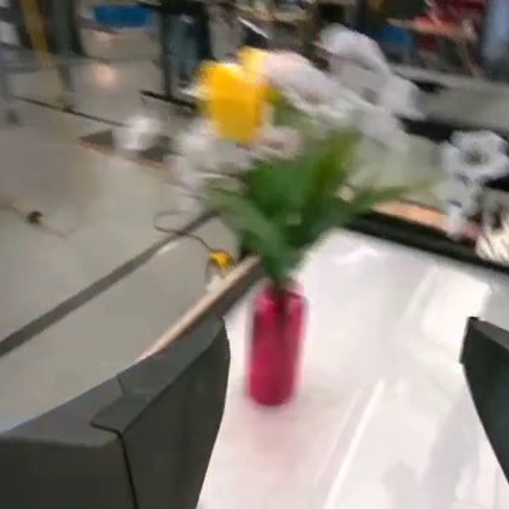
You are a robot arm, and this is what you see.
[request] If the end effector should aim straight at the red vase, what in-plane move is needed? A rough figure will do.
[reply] The offset is 43 mm left and 166 mm down.
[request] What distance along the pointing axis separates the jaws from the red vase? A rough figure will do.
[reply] 278 mm from the fingertips.
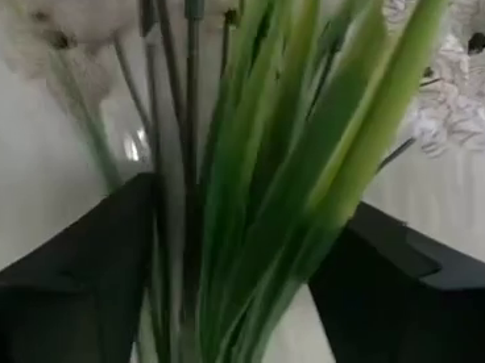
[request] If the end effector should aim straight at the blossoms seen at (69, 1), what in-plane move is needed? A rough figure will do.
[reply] The offset is 43 mm left and 46 mm up.
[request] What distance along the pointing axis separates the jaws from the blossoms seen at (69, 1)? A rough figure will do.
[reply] 20 mm from the fingertips.
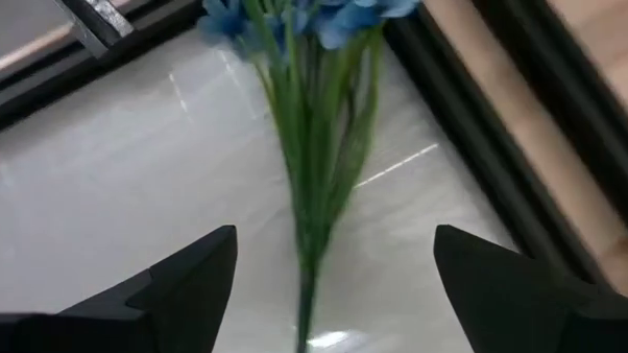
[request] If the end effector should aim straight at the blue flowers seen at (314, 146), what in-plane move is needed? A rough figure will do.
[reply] The offset is 10 mm left and 14 mm up.
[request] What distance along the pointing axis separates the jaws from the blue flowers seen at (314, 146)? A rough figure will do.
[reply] 66 mm from the fingertips.
